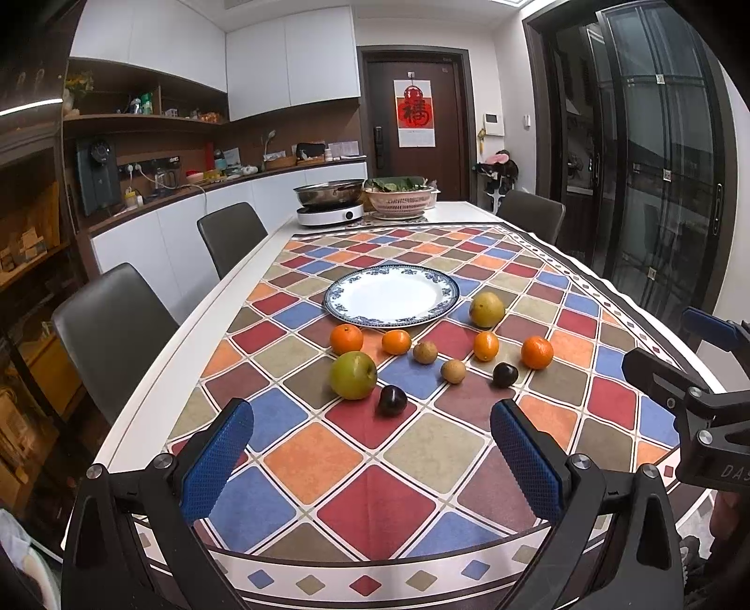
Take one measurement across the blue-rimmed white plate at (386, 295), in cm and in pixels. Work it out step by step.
Real size ≈ 21.5 cm
Opposite edges: (325, 296), (459, 296)
Size in pixels = 459 - 325 = 134 px
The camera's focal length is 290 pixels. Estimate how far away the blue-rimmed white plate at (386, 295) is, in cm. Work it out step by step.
Distance = focal length * real size / size in pixels = 290 * 21.5 / 134 = 46.5 cm
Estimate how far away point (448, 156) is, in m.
2.267
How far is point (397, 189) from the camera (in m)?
1.049
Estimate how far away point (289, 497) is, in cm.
19.5
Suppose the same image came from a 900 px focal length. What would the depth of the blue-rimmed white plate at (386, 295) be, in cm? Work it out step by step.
Distance = focal length * real size / size in pixels = 900 * 21.5 / 134 = 144.4 cm
